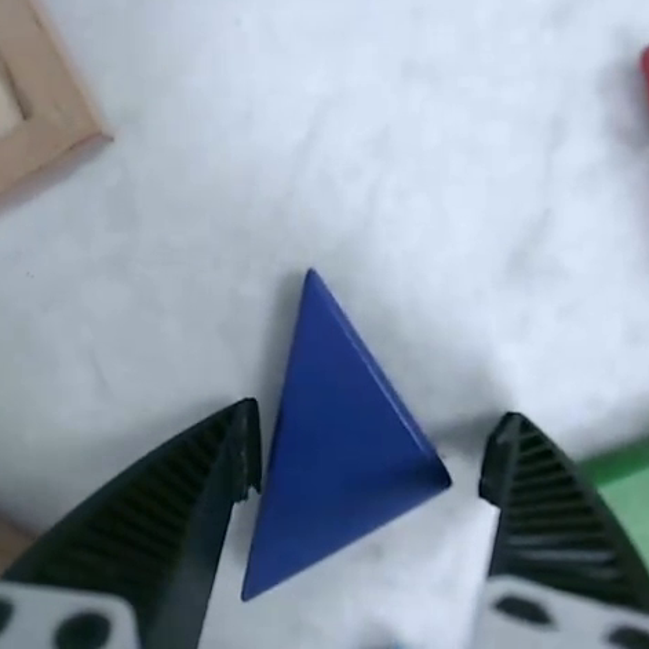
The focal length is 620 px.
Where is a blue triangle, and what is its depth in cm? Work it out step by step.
Location: (353, 463)
Edge pixels: (275, 434), (445, 468)
Apparent size = √((445 − 275)² + (468 − 434)²) = 173 px
True size ≈ 3.5 cm
Depth = focal length × true size ÷ apparent size = 620 × 3.5 ÷ 173 = 12.5 cm
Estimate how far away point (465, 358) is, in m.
0.127
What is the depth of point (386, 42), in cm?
12.0
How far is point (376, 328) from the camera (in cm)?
12.9
